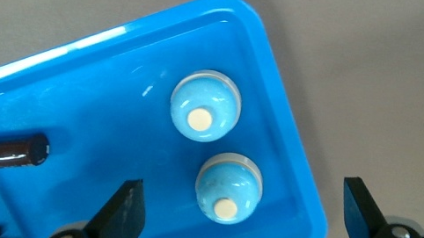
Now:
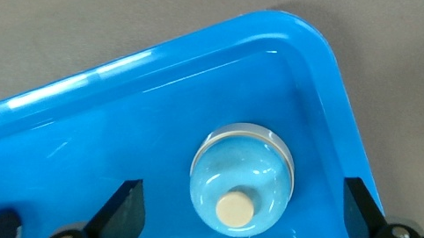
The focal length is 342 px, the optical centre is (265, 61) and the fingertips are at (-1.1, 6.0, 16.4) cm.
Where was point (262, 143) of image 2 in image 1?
[219, 82]
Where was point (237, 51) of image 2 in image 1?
[200, 20]
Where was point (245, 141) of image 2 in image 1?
[208, 80]
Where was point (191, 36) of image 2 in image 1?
[170, 9]
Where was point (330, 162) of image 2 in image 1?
[265, 97]
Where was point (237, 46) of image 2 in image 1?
[201, 17]
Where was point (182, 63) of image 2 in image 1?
[163, 28]
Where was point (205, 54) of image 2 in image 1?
[179, 21]
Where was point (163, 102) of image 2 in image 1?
[150, 55]
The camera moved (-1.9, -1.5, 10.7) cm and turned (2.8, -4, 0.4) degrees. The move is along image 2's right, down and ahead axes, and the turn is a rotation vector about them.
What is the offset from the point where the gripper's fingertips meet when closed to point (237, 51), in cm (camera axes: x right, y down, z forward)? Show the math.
Match in image 1: (200, 20)
Lens distortion: small, but there's too little parallax to triangulate reliably
Depth by eye ≈ 18.4 cm
Right of the camera = (x - centre x) × depth / focal length = (237 - 265) × 18.4 / 342 = -1.5 cm
Down from the camera = (y - centre y) × depth / focal length = (51 - 61) × 18.4 / 342 = -0.5 cm
From the fingertips = (right, down, depth) - fingertips = (-1.5, -0.5, 18.4) - (-1.1, 6.0, 16.4) = (-0.4, -6.5, 2.0) cm
Between the fingers? no
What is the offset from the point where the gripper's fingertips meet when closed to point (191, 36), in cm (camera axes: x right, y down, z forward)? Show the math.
Match in image 1: (170, 9)
Lens distortion: small
Corrected for the turn = (170, 9) rotated by (-2.8, 4, -0.4) degrees = (195, 27)
Parallax in y = 27 - 36 = -9 px, too small to triangulate
Depth by eye ≈ 17.4 cm
Right of the camera = (x - centre x) × depth / focal length = (191 - 265) × 17.4 / 342 = -3.8 cm
Down from the camera = (y - centre y) × depth / focal length = (36 - 61) × 17.4 / 342 = -1.3 cm
From the fingertips = (right, down, depth) - fingertips = (-3.8, -1.3, 17.4) - (-1.1, 6.0, 16.4) = (-2.7, -7.3, 1.0) cm
Between the fingers? no
